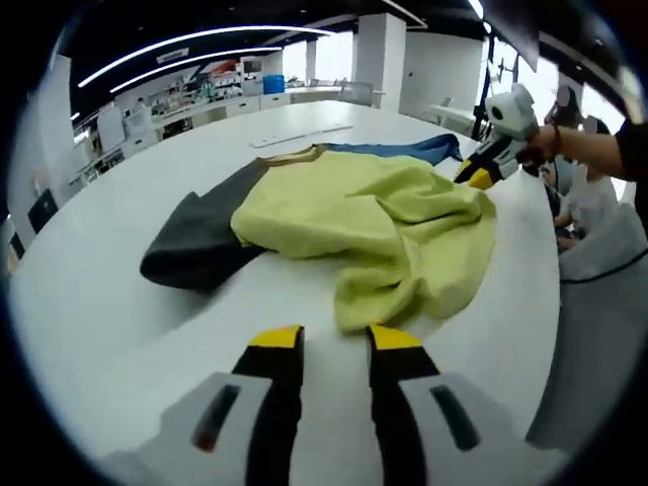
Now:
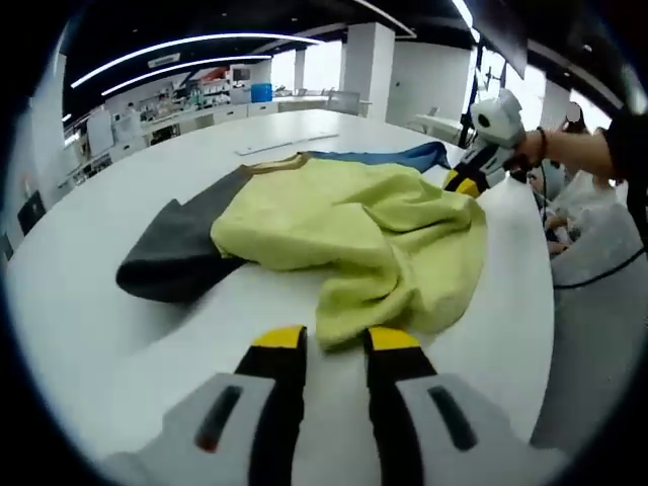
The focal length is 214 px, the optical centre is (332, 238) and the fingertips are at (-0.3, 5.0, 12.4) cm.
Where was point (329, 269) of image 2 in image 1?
[344, 257]
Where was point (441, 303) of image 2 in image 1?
[449, 291]
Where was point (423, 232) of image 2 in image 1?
[433, 224]
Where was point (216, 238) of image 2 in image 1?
[236, 228]
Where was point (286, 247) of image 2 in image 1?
[302, 236]
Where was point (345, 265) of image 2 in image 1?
[359, 254]
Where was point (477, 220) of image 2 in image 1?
[487, 213]
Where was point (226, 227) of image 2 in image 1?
[245, 218]
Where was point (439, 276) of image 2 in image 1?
[448, 267]
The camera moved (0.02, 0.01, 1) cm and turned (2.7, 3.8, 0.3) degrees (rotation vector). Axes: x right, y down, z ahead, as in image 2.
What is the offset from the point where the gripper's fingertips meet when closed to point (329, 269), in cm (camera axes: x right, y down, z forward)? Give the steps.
Match in image 1: (344, 257)
Lens distortion: small
Corrected for the turn = (344, 257) rotated by (-2.7, -3.8, -0.3) degrees = (330, 267)
Shift in y = 267 - 269 = -2 px, too small to triangulate
Depth ≈ 17.4 cm
Right of the camera = (x - centre x) × depth / focal length = (329 - 332) × 17.4 / 214 = -0.2 cm
Down from the camera = (y - centre y) × depth / focal length = (269 - 238) × 17.4 / 214 = 2.5 cm
From the fingertips = (right, down, depth) - fingertips = (-0.2, 2.5, 17.4) - (-0.3, 5.0, 12.4) = (0.1, -2.5, 5.0) cm
If I closed now, would that point be between the fingertips? no
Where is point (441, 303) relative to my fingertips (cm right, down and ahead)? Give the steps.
Match in image 1: (449, 291)
Lens distortion: too large to triangulate
Depth ≈ 14.3 cm
Right of the camera ≈ 8.4 cm
Down from the camera ≈ 5.0 cm
From the fingertips = (right, down, depth) - fingertips = (8.4, 5.0, 14.3) - (-0.3, 5.0, 12.4) = (8.7, 0.0, 1.9) cm
If I closed now, would that point be between the fingertips? no
